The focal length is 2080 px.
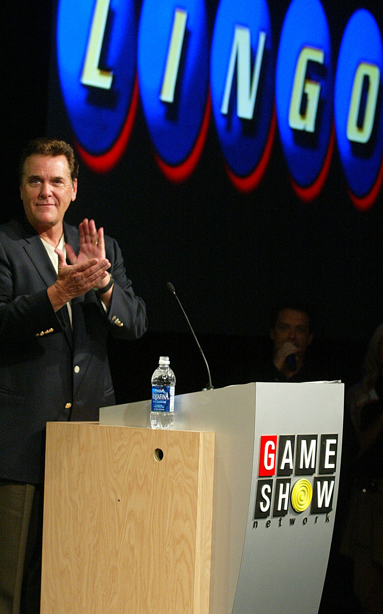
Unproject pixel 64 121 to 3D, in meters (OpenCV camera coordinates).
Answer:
(-0.55, -0.81, 9.06)

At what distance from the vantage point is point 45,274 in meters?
6.37

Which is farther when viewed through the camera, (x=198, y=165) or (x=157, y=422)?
(x=198, y=165)

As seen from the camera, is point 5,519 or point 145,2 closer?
point 5,519

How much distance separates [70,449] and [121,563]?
0.45 meters

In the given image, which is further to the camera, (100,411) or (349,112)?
(349,112)

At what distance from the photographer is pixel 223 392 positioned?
5519mm

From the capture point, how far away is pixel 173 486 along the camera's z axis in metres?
5.51

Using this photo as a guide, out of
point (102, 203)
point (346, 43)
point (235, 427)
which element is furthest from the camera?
point (346, 43)

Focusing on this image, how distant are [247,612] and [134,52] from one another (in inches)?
179

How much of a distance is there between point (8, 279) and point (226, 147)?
4.24m

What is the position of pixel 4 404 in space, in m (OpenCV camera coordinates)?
(-0.55, 0.29, 6.17)

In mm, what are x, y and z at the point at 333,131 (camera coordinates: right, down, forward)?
(779, -968, 11456)

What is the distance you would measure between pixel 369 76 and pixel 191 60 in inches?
84.0

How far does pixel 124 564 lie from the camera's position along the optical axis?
5676mm

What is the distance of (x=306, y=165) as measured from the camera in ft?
36.5

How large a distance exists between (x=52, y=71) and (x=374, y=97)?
3.29 m

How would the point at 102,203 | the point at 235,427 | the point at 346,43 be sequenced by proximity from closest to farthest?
the point at 235,427, the point at 102,203, the point at 346,43

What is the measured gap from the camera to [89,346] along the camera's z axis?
6.38 meters

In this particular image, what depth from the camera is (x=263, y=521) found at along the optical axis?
5.43 meters

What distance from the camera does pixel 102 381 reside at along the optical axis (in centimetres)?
646

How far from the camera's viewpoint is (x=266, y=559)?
550 cm

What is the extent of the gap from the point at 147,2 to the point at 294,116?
1.66 meters
